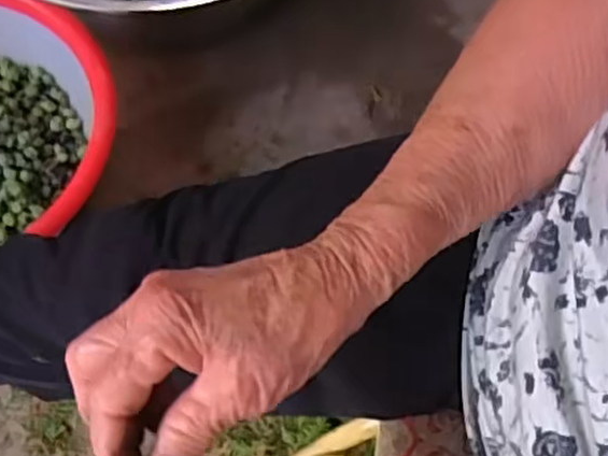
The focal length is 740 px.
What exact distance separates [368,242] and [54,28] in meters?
0.592

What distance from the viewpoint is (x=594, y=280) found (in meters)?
0.261

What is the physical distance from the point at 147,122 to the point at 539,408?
26.55 inches

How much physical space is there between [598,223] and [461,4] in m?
0.774

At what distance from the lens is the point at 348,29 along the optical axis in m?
0.931

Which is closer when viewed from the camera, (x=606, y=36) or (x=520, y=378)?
(x=520, y=378)

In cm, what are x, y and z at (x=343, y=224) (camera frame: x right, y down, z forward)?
(1.6, -0.1, 30.9)

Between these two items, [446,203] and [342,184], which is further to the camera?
[342,184]

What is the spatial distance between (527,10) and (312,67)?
0.601 m

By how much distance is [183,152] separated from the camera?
841 mm

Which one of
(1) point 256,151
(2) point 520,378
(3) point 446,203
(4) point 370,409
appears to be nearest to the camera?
(2) point 520,378

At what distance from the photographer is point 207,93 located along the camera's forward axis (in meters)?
0.876

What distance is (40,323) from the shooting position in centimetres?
51.5

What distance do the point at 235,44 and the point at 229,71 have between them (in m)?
0.036

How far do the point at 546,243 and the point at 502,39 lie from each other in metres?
0.095

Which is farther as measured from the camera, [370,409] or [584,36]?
[370,409]

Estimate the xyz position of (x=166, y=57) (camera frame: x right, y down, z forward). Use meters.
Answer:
(-0.166, -0.203, 0.882)

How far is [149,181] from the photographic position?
811 mm

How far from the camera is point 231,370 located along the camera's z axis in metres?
0.274

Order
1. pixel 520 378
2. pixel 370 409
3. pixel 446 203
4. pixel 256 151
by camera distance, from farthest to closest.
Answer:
pixel 256 151 > pixel 370 409 > pixel 446 203 > pixel 520 378

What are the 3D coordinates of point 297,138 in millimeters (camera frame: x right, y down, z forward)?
(-9, -103, 857)

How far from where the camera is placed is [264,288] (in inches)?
11.15

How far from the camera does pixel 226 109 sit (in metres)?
0.869
